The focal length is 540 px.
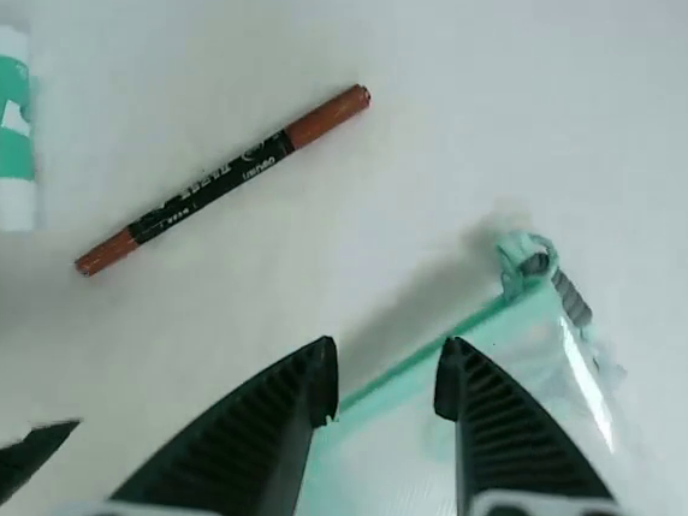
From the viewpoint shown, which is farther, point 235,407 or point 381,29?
point 381,29

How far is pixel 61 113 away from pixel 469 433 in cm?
22.0

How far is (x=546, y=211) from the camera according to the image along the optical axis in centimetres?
23.9

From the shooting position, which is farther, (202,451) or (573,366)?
(573,366)

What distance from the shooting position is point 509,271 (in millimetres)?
240

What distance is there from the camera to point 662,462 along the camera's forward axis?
0.782 ft

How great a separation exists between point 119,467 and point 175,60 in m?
0.172

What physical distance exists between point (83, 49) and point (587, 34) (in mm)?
221

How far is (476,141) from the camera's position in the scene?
239 millimetres

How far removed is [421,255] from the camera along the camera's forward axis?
23.5cm

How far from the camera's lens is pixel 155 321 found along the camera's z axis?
0.234 metres

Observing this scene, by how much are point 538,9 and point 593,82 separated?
0.041 m

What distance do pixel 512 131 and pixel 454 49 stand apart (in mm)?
44

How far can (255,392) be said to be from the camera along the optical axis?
0.364 feet

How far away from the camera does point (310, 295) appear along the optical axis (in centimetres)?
23.2

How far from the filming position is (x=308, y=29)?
23.7cm

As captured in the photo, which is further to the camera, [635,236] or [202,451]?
[635,236]

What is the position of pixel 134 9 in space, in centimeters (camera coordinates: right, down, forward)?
(-8.9, -10.6, 23.8)

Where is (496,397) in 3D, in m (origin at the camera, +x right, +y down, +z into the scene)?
(0.030, 0.028, 0.106)

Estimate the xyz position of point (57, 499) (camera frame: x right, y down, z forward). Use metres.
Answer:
(-0.118, 0.100, 0.228)

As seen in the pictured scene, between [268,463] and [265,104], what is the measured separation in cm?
17.7
